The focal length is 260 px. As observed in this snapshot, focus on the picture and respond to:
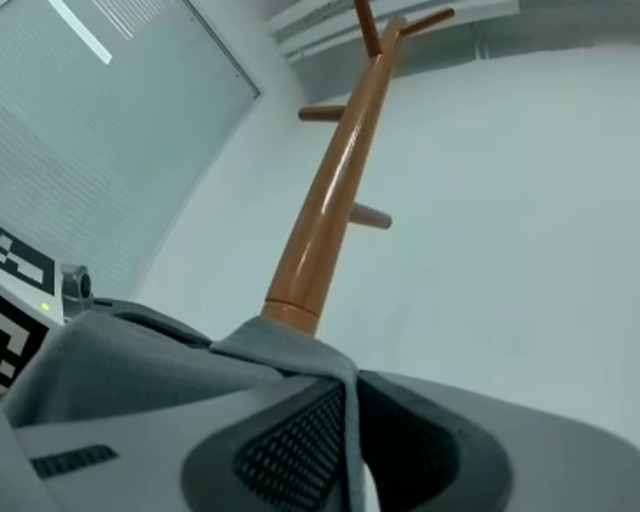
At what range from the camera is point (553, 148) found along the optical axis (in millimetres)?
556

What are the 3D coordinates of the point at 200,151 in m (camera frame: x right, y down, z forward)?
(-0.514, -0.436, 1.054)

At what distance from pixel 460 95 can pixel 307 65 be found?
0.988m

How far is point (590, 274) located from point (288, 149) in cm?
129.5

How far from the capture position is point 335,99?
1.368 meters

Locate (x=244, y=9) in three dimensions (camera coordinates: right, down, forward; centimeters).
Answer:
(-41.8, -123.3, 103.9)

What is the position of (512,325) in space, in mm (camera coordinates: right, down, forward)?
(403, 152, 468)

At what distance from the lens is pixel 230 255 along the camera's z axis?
3.678 ft

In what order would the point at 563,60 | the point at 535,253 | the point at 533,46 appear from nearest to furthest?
the point at 535,253 → the point at 563,60 → the point at 533,46

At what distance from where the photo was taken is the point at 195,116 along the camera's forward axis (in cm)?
100.7

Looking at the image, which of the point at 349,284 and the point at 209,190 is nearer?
the point at 349,284

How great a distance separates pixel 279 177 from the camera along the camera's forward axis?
3.929 feet

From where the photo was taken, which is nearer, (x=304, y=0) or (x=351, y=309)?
(x=351, y=309)

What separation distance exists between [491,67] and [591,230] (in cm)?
84.1

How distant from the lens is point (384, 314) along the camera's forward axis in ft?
2.144

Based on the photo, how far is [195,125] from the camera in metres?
1.014

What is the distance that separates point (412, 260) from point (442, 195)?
22.1cm

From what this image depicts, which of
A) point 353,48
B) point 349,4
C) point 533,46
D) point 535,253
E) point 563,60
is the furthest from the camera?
point 353,48

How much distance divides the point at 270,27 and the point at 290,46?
14.9 cm

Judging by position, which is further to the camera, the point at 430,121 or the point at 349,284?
the point at 430,121

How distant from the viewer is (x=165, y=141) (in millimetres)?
936

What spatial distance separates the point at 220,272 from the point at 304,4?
4.380ft

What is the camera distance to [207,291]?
3.599 feet
